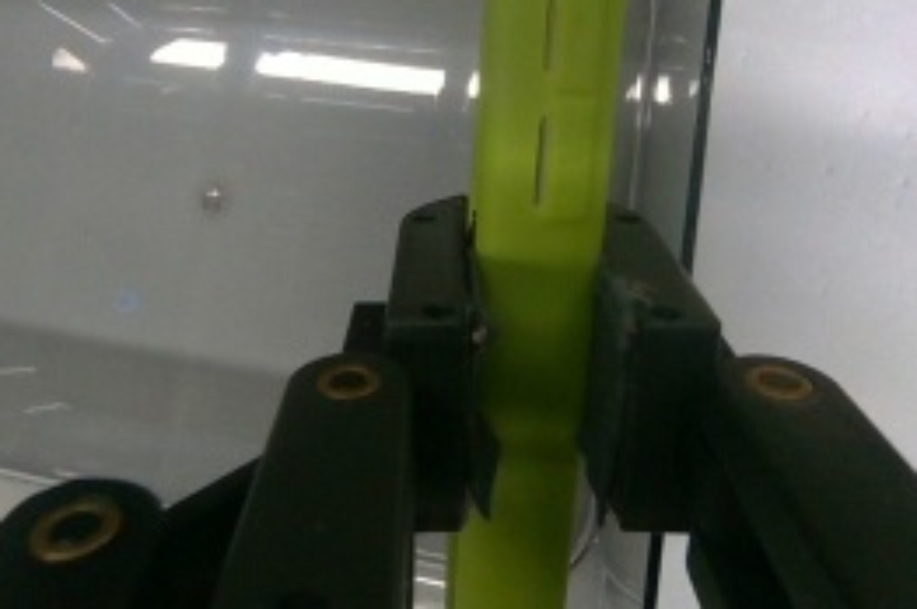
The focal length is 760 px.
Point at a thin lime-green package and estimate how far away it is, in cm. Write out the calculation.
Location: (554, 120)
Edges: (472, 219), (605, 227)
Apparent size = sqrt((605 - 472)^2 + (227 - 219)^2) = 133 px
True size: about 1.5 cm
Depth = focal length * true size / apparent size = 760 * 1.5 / 133 = 8.6 cm
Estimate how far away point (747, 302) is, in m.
0.185
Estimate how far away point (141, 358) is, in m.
0.209
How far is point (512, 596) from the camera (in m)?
0.096
